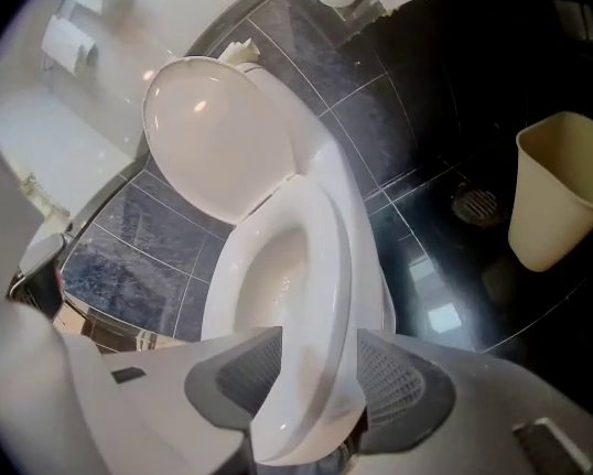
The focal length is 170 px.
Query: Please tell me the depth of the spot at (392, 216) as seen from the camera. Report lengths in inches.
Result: 23.2 inches, roughly.
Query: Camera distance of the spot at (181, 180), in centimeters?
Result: 41.6 centimeters from the camera.
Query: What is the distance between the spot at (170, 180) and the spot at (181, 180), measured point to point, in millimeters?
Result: Around 38 millimeters.
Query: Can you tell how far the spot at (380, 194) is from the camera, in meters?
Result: 0.684 meters from the camera.
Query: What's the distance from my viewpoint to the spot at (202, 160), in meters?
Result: Looks like 0.383 meters.
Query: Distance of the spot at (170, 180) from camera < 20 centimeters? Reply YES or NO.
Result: NO.
